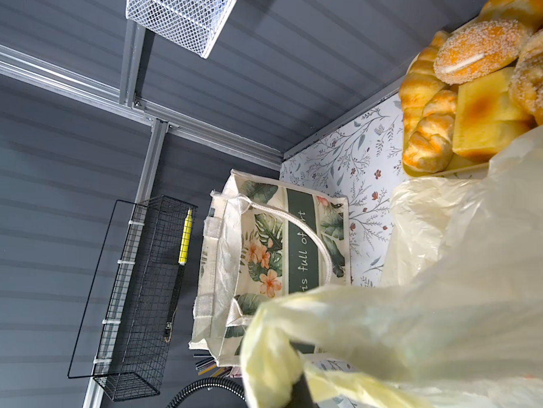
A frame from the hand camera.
The cream canvas tote seen at <271, 253> is how far from the camera, in centimeters? Tell me briefly.
Answer: Depth: 49.3 centimetres.
Less than 160 centimetres between the lens and the spot at <27, 197>? True or false?
Answer: True
Range to the spot at <101, 314>, in centimeters? Tell me briefly.
Answer: About 67.0 centimetres from the camera.
Based on this photo, what's the distance between the spot at <101, 314> and the cream canvas tote seen at <271, 253>, in centimeters? Tell me briefly.
Answer: Estimated: 45.0 centimetres.
camera to the spot at <318, 8> distance pls
Report lengths in centimeters. Tell me briefly.
Answer: Around 45.7 centimetres.
